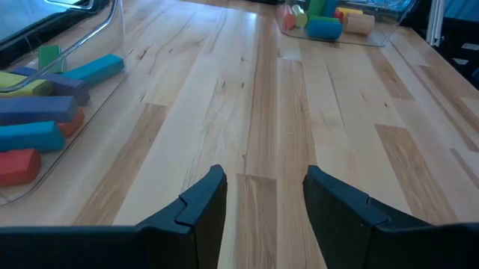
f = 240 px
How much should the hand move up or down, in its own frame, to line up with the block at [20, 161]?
down: 0.031 m
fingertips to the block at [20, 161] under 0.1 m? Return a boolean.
false
